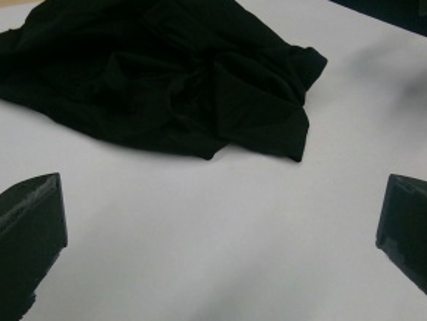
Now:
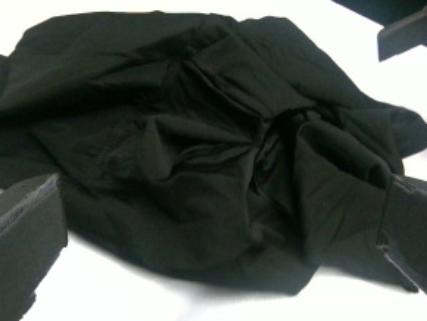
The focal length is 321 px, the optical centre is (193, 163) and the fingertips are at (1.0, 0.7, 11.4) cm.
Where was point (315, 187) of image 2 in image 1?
[224, 91]
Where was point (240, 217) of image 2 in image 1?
[164, 103]
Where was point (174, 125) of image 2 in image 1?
[128, 58]
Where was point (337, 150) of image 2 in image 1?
[246, 71]
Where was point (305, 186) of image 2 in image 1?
[217, 91]
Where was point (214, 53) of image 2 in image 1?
[155, 11]
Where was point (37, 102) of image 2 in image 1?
[39, 48]
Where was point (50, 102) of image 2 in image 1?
[48, 48]
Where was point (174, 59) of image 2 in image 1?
[131, 19]
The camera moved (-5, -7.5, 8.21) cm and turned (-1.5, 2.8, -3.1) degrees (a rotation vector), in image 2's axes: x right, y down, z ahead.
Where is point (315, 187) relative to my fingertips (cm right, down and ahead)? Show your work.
In image 1: (224, 91)
Lens distortion: small
Without the rotation = (224, 91) rotated by (1.5, -2.8, 3.1) degrees = (212, 84)
Shift in x = 212 - 315 = -103 px
Pixels from centre = 212 - 193 = 19 px
Depth = (focal length * move right - pixels from centre * move ahead) / shift = (321 * (-5) - 19 * 8.21) / (-103) = (-1605 - 155.99) / (-103) = -1760.99 / (-103) = 17.1 cm
Right of the camera = (x - centre x) * depth / focal length = (315 - 193) * 17.1 / 321 = 6.5 cm
Down from the camera = (y - centre y) * depth / focal length = (187 - 163) * 17.1 / 321 = 1.3 cm
Offset = (right, down, depth) - fingertips = (6.5, 1.3, 17.1) - (1.0, 0.7, 11.4) = (5.5, 0.6, 5.7) cm
Would the fingertips close on that exact spot? no
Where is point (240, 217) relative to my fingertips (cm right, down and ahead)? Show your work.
In image 1: (164, 103)
Lens distortion: small
Without the rotation = (164, 103) rotated by (1.5, -2.8, 3.1) degrees = (151, 92)
Shift in y = 92 - 217 = -125 px
Pixels from centre = 92 - 163 = -71 px
Depth = (focal length * move down - pixels from centre * move ahead) / shift = (321 * (-7.5) - (-71) * 8.21) / (-125) = (-2407.5 - (-582.91)) / (-125) = -1824.59 / (-125) = 14.6 cm
Right of the camera = (x - centre x) * depth / focal length = (240 - 193) * 14.6 / 321 = 2.1 cm
Down from the camera = (y - centre y) * depth / focal length = (217 - 163) * 14.6 / 321 = 2.5 cm
Offset = (right, down, depth) - fingertips = (2.1, 2.5, 14.6) - (1.0, 0.7, 11.4) = (1.1, 1.8, 3.2) cm
Would the fingertips close on that exact spot? no
